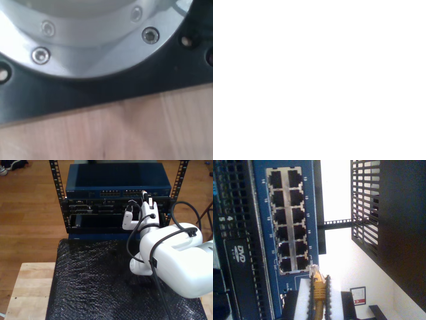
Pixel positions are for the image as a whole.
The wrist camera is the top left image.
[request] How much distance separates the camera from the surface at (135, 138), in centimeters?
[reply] 18.2
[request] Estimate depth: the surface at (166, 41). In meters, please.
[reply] 0.176
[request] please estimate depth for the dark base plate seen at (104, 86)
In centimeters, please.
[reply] 18.3
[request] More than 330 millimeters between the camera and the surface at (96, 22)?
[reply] No
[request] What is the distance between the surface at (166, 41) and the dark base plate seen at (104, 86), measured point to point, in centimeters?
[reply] 3.9
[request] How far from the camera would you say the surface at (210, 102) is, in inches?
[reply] 7.4
